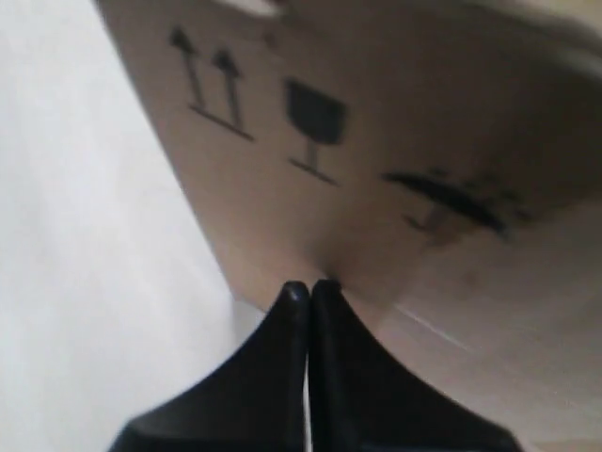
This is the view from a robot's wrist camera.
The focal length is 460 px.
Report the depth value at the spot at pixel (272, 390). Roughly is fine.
Approx. 7 cm.
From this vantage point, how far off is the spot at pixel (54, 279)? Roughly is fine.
Approx. 24 cm.
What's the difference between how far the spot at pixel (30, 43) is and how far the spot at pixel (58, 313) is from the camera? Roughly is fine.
Approx. 9 cm.
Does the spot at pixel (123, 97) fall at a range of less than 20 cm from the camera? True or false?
False.
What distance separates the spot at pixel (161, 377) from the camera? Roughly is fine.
Approx. 22 cm.
